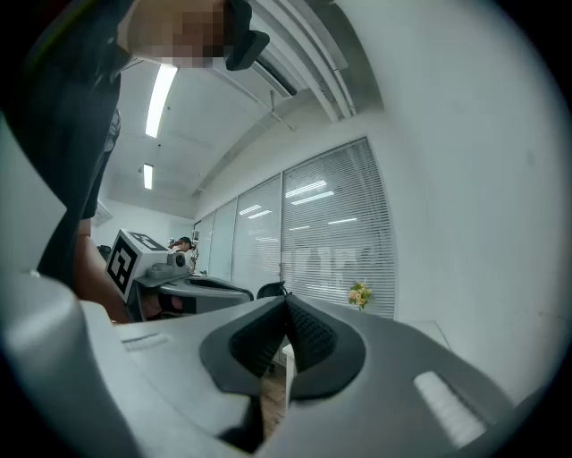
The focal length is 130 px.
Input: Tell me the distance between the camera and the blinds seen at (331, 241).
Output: Approximately 119 centimeters.
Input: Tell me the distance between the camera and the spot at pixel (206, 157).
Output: Approximately 287 centimeters.
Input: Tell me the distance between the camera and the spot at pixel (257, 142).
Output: Approximately 246 centimeters.
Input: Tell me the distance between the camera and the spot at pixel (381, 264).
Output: Approximately 88 centimeters.
